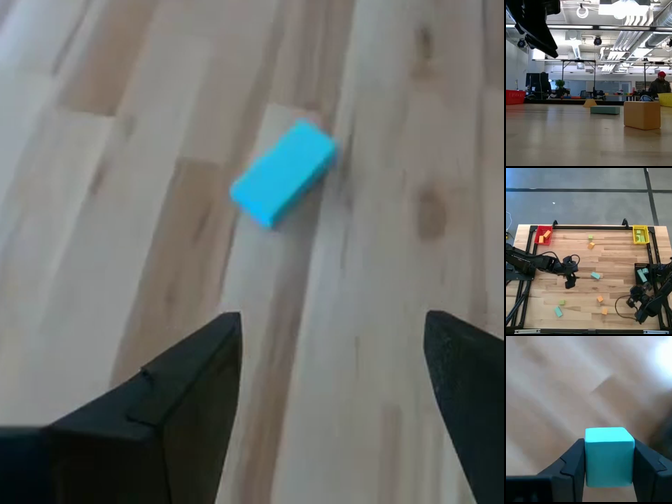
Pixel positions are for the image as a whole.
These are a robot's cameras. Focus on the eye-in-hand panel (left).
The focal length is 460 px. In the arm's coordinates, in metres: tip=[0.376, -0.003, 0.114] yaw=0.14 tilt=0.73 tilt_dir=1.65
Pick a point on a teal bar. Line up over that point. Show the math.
Teal bar: pixel (283, 171)
Spot straight below the gripper: (306, 388)
Gap right in the picture: about -0.013 m
Gap up in the picture: about 0.113 m
Picture right, in the arm's axes = (cos(yaw), sin(yaw)) = (cos(0.14), sin(0.14)) = (0.990, 0.140)
Picture up, in the arm's axes = (-sin(yaw), cos(yaw)) = (-0.140, 0.990)
Move = gap right * picture right + gap up * picture up = -0.013 * (0.990, 0.140) + 0.113 * (-0.140, 0.990) = (-0.029, 0.110) m
Target = tip + move = (0.376, -0.003) + (-0.029, 0.110) = (0.347, 0.107) m
Distance to move = sqrt((-0.029)^2 + 0.110^2) = 0.114 m
Lined up before the move (within 0.02 m)? 0.114 >= 0.02, so no
